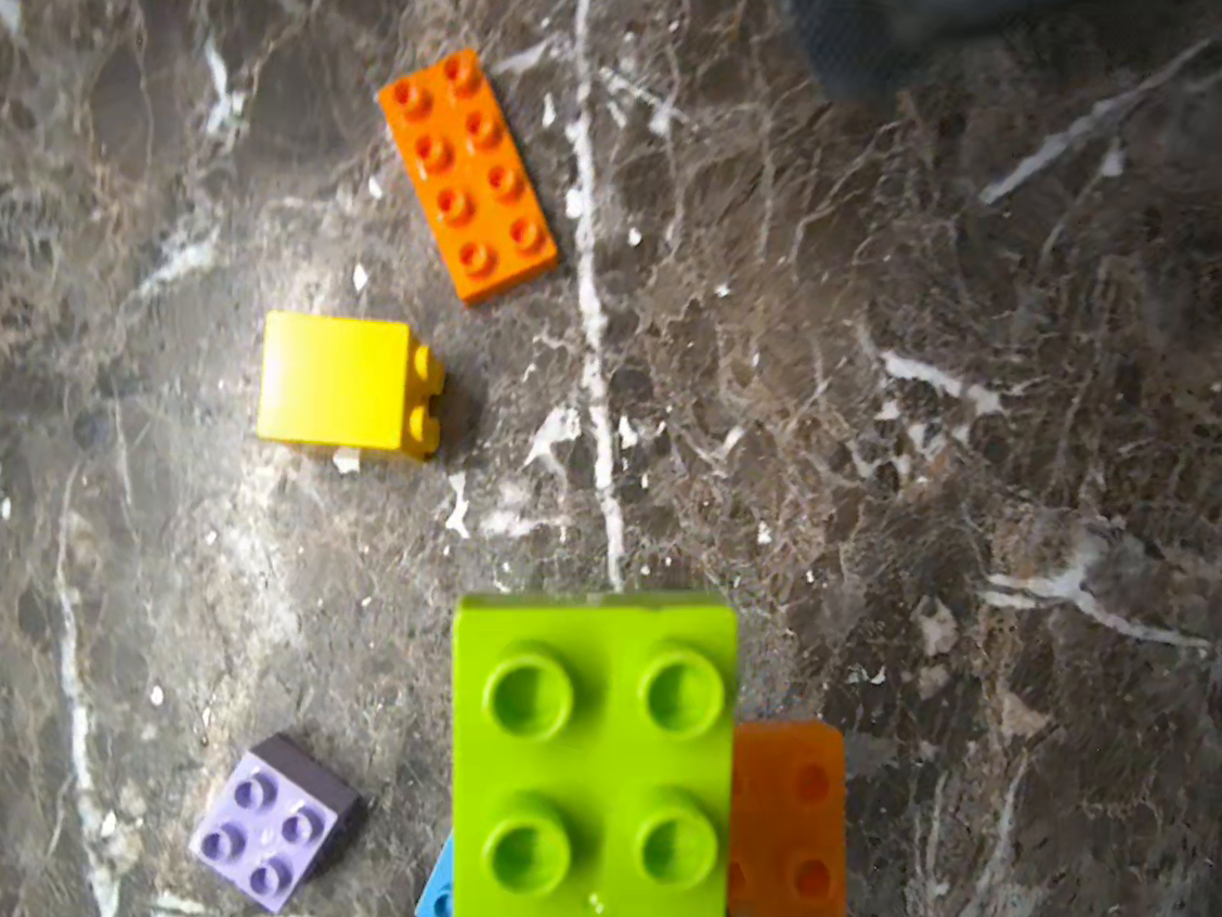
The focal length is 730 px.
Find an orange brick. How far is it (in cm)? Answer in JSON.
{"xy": [442, 107], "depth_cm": 21.8}
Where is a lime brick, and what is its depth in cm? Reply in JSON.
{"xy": [594, 685], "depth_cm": 7.9}
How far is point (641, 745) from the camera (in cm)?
8.0
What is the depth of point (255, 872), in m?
0.20
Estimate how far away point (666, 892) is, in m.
0.08
